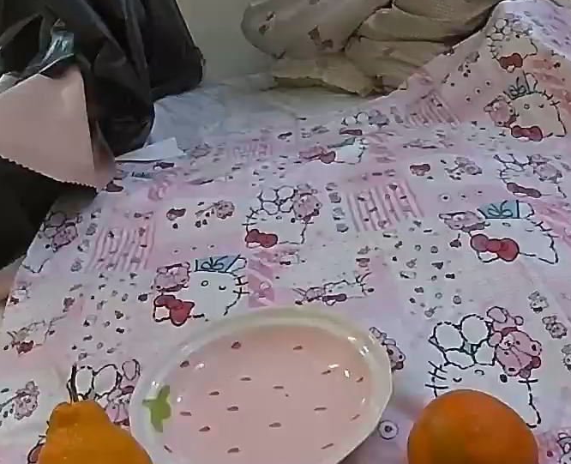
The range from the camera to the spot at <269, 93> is 134.5 centimeters.
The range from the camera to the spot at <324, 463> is 30.3 centimeters.
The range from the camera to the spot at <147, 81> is 94.4 centimeters.
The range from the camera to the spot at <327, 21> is 116.3 centimeters.
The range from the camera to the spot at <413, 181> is 67.1 centimeters.
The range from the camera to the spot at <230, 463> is 34.3 centimeters.
